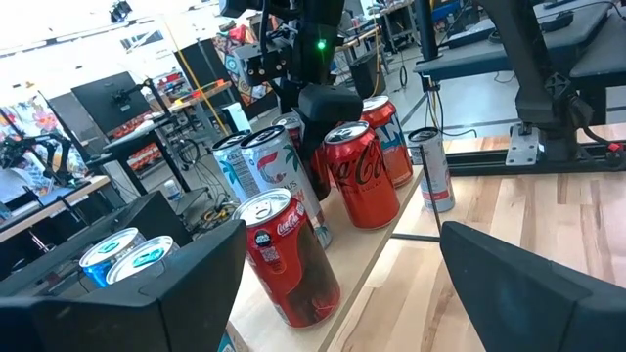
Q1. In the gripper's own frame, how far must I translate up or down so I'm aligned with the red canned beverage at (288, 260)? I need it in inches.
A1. You'd move 3.7in down.

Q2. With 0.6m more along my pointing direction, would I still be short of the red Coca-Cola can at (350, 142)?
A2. No.

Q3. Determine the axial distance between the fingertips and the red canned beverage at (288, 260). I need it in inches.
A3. Close to 4.8in.

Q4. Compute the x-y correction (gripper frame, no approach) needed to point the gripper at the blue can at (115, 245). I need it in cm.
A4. Aligning the claw with the blue can at (115, 245) in the gripper's frame takes 18.9cm left and 9.7cm down.

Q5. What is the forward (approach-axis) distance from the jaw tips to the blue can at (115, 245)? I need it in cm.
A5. Approx. 14.6cm.

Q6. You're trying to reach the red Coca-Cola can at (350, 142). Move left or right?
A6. Hmm, right.

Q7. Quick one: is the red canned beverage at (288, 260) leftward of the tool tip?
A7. Yes.

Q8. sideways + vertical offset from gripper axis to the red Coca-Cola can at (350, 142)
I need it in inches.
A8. It's 1.1in right and 1.0in down in the gripper's frame.

